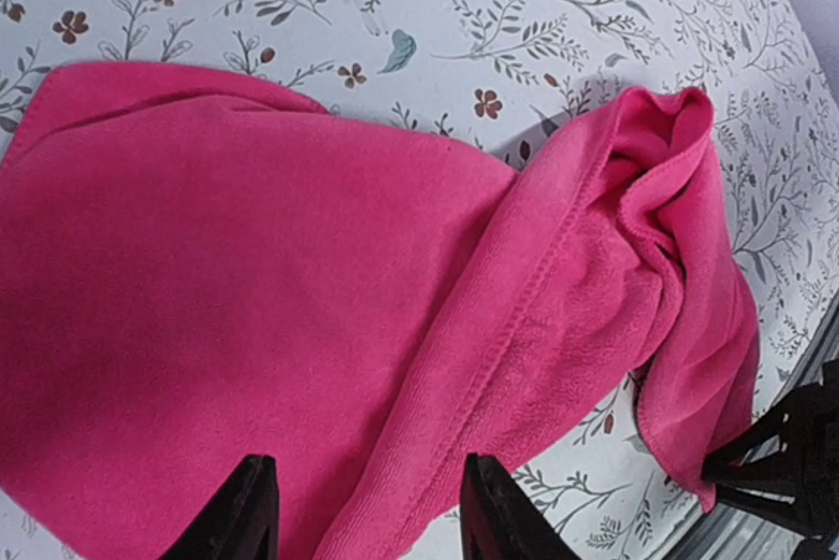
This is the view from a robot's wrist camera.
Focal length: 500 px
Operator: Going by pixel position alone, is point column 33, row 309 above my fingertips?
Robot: Yes
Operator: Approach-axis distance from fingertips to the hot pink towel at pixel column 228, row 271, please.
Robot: Roughly 0.095 metres
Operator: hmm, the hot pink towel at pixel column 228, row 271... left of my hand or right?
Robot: Left
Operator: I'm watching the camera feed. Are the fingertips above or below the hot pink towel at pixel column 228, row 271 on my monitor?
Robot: Below
